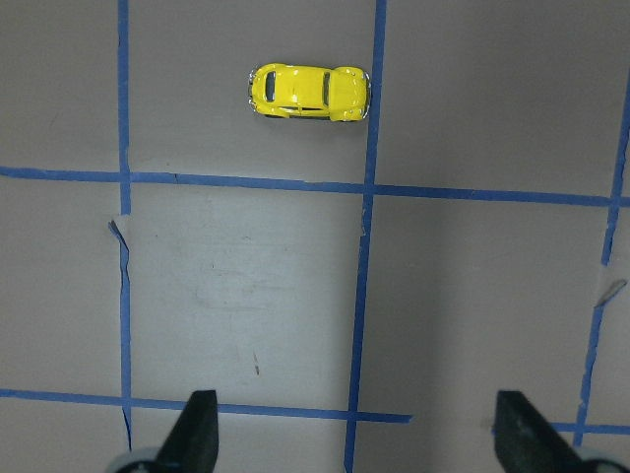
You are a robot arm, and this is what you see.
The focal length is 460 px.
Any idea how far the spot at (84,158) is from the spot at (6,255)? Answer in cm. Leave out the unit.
13.3

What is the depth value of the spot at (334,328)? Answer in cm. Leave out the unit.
47.3

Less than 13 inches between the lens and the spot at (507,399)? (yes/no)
yes

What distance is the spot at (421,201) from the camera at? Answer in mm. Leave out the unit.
452

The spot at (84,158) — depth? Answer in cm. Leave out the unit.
45.2

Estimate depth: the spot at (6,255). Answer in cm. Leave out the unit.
46.8

